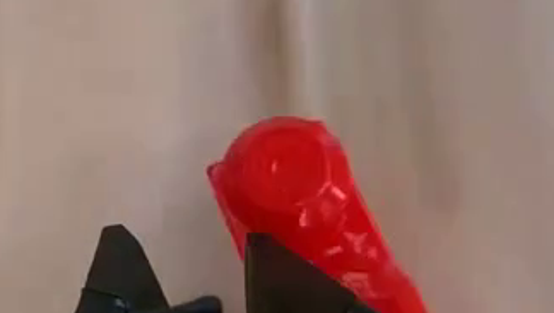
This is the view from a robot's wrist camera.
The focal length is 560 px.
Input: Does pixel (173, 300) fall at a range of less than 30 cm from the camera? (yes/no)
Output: Yes
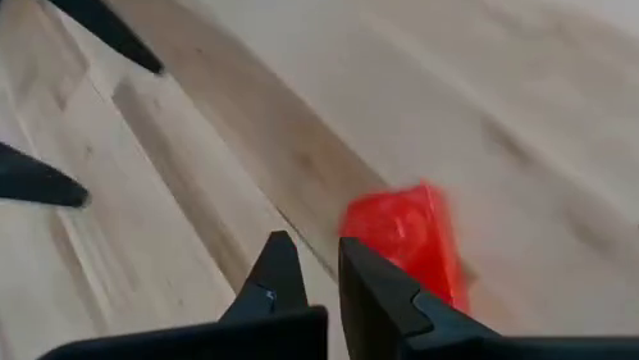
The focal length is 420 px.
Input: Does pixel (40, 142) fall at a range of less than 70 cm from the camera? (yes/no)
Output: Yes
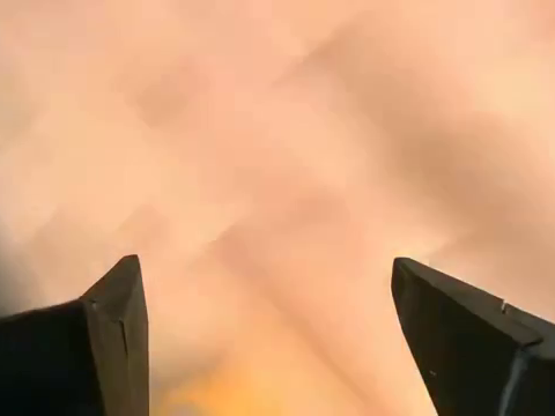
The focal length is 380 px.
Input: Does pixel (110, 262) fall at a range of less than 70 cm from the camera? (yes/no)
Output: Yes
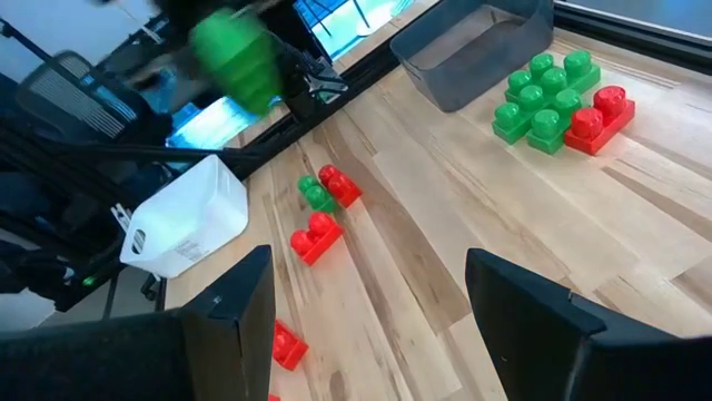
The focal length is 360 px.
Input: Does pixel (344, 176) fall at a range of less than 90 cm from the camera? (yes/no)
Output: Yes
